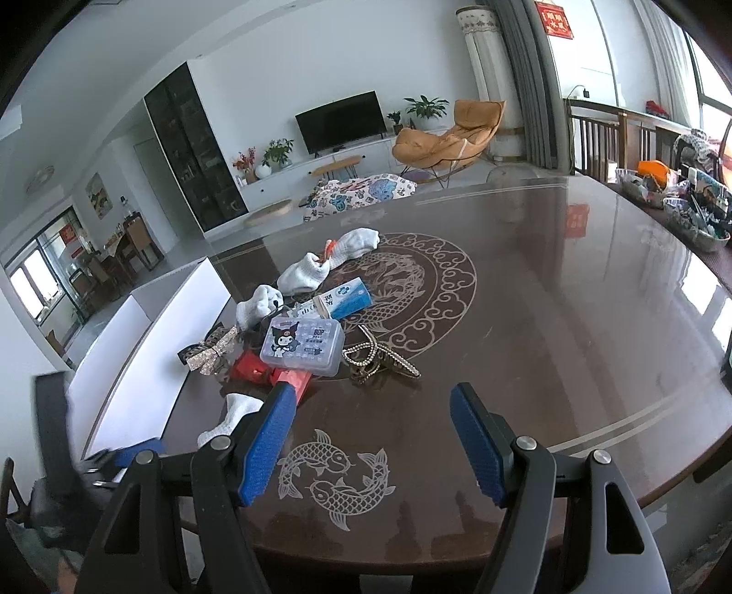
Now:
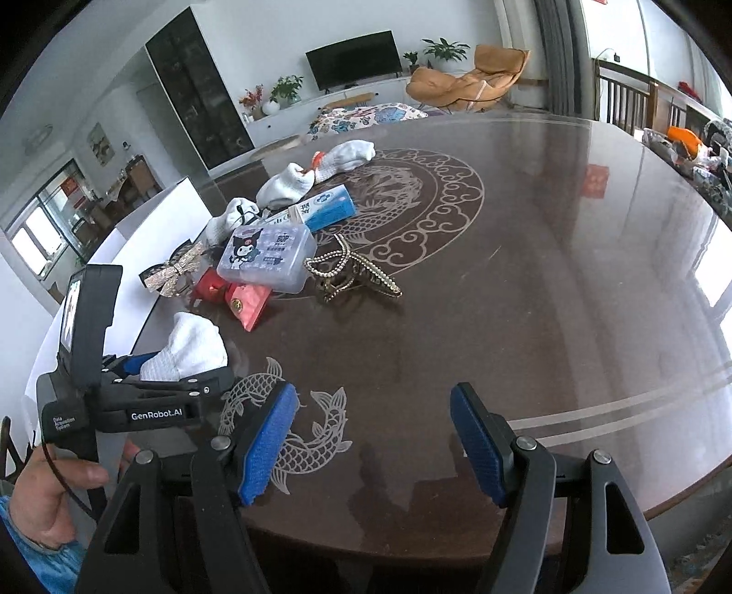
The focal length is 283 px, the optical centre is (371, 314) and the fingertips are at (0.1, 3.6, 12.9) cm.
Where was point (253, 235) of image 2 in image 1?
[291, 327]
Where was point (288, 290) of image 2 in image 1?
[326, 374]
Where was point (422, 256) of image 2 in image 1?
[432, 341]
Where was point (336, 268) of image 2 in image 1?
[367, 358]
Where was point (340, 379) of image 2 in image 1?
[378, 441]
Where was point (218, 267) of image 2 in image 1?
[261, 353]
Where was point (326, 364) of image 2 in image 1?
[365, 431]
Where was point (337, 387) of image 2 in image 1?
[378, 448]
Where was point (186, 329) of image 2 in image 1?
[242, 408]
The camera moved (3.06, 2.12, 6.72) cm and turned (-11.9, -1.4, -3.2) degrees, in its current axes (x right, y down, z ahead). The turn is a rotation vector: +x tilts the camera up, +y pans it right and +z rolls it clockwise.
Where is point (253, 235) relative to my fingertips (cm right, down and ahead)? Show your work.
In image 1: (291, 327)
Lens distortion: too large to triangulate
Depth by eye ~ 25.5 cm
Right of the camera ~ -11.6 cm
Down from the camera ~ -7.8 cm
Offset = (right, down, depth) - fingertips = (-11.6, -7.8, 25.5) - (0.1, 3.6, 12.9) = (-11.7, -11.4, 12.6) cm
Is that point where the fingertips would close? no
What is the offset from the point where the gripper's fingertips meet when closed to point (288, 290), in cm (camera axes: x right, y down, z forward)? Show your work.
In image 1: (326, 374)
Lens distortion: small
Corrected for the turn = (326, 374) rotated by (11.9, 1.4, 3.2) degrees = (332, 312)
Shift in x = 332 - 288 = 44 px
Pixels from centre = 332 - 371 = -39 px
Depth = (focal length * move right - pixels from centre * move ahead) / shift = (283 * 3.06 - (-39) * 6.72) / 44 = (865.98 - (-262.08)) / 44 = 1128.06 / 44 = 25.6 cm
Right of the camera ~ -7.8 cm
Down from the camera ~ -2.2 cm
Offset = (right, down, depth) - fingertips = (-7.8, -2.2, 25.6) - (0.1, 3.6, 12.9) = (-7.9, -5.8, 12.7) cm
Is that point where the fingertips would close? no
